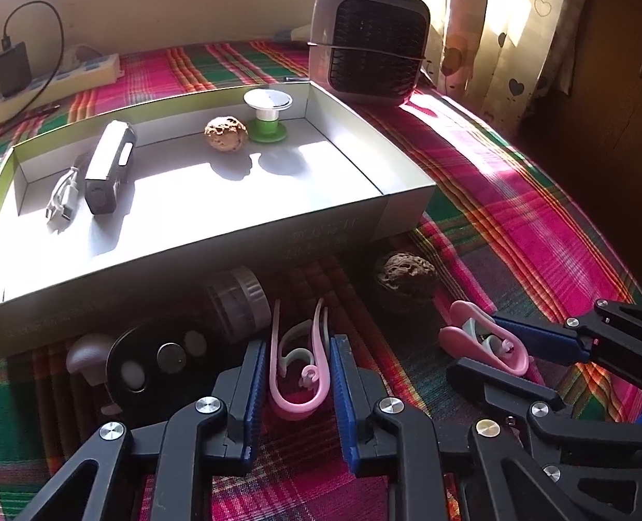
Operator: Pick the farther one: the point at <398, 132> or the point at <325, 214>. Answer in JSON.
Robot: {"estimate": "point at <398, 132>"}
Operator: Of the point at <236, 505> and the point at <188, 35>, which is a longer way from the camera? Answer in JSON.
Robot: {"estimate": "point at <188, 35>"}
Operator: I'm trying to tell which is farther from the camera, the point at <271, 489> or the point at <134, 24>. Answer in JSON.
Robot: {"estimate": "point at <134, 24>"}
